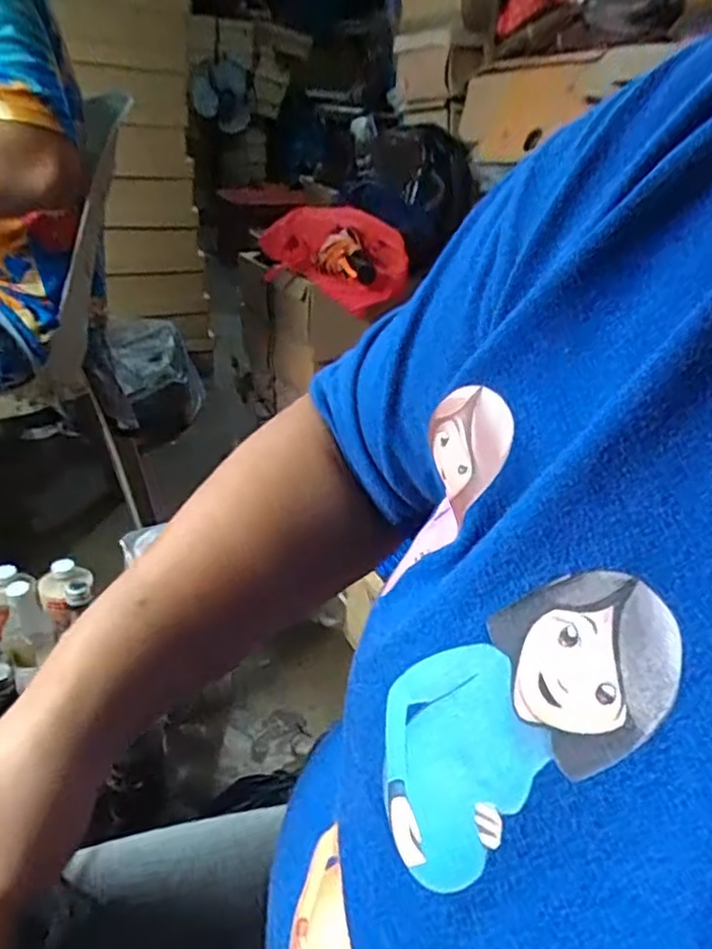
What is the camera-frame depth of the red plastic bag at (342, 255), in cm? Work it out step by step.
Opposite edges: (264, 229), (406, 292)
Physical size across the view ≈ 25.7 cm
Apparent size = sqrt((406 - 264)^2 + (292 - 229)^2) = 155 px
Focal length ≈ 670 px
Depth = focal length * physical size / apparent size = 670 * 25.7 / 155 = 111.1 cm
